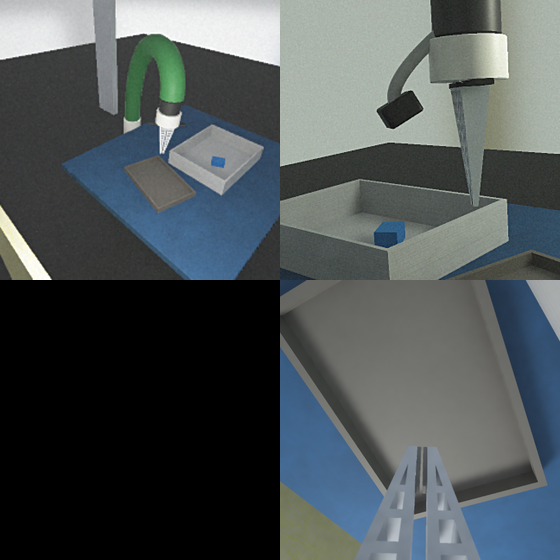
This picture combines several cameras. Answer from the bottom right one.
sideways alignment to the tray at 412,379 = Left 11mm
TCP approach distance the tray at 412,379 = 119mm
